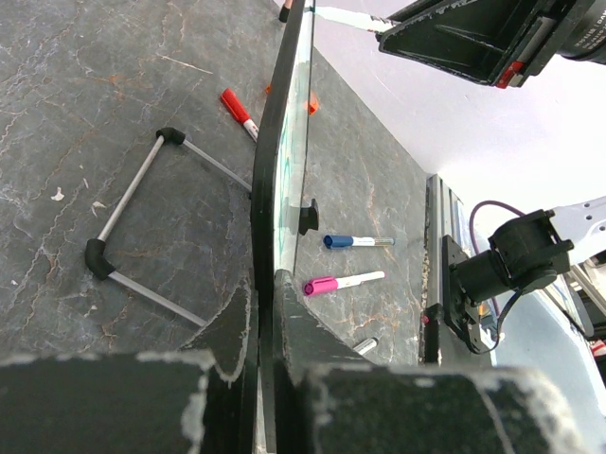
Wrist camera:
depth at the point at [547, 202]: 83.2 centimeters
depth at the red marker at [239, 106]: 43.1 centimeters
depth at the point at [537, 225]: 53.3 centimeters
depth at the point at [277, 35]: 63.7 centimeters
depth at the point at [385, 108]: 78.7 centimeters
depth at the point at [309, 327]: 9.3 centimeters
